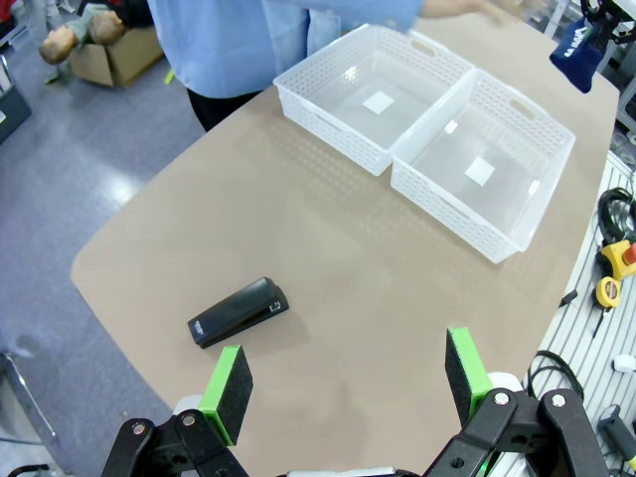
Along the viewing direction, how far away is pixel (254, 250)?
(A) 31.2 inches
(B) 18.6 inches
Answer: B
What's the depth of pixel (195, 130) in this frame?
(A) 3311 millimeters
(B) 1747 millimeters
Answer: B
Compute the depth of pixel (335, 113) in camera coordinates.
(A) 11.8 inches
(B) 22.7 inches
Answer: B
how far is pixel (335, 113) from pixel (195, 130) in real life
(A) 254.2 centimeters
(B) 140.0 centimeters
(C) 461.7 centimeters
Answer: B
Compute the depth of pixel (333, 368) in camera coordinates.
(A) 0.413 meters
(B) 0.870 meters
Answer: A
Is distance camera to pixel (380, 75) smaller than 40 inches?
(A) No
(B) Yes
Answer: B
